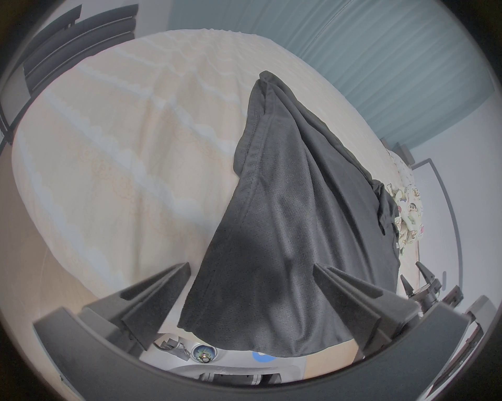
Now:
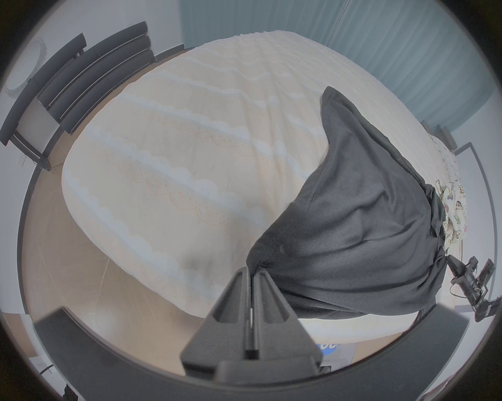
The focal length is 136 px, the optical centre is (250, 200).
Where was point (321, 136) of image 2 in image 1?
[234, 103]
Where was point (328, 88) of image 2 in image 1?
[265, 71]
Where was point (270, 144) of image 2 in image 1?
[168, 101]
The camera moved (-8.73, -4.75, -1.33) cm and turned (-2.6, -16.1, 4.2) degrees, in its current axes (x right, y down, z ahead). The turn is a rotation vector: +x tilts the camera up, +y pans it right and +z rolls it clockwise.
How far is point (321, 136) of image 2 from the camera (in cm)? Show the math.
In image 1: (234, 103)
Lens distortion: too large to triangulate
Depth by eye ≈ 16.7 cm
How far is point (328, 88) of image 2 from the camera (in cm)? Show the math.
In image 1: (265, 71)
Lens distortion: too large to triangulate
Depth by eye ≈ 19.6 cm
